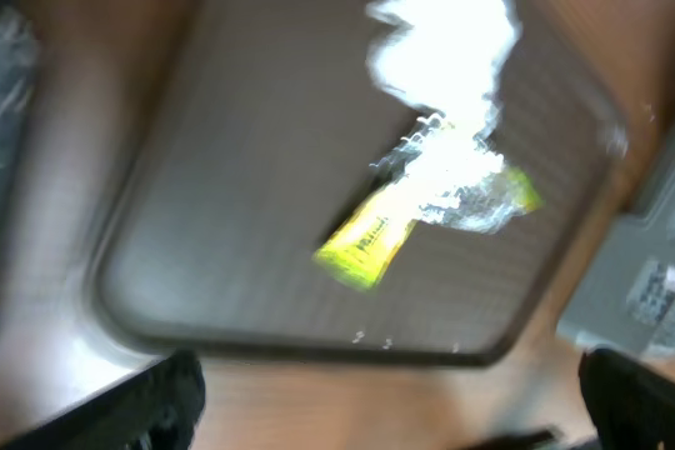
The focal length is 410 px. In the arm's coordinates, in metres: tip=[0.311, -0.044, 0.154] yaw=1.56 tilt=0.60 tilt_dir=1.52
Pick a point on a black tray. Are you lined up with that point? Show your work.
Black tray: pixel (276, 125)
Spot straight below the gripper: (213, 168)
Offset right in the picture: about 0.037 m
Offset up in the picture: about 0.018 m
Picture right, in the arm's axes = (cos(yaw), sin(yaw)) = (cos(1.56), sin(1.56)) = (0.011, 1.000)
Picture up, in the arm's axes = (-sin(yaw), cos(yaw)) = (-1.000, 0.011)
Move = offset right * picture right + offset up * picture up = 0.037 * (0.011, 1.000) + 0.018 * (-1.000, 0.011) = (-0.018, 0.037) m
Goal = tip + move = (0.311, -0.044) + (-0.018, 0.037) = (0.293, -0.007) m
Length of the move = sqrt((-0.018)^2 + 0.037^2) = 0.041 m
Lined up (within 0.02 m)? 0.041 >= 0.02, so no
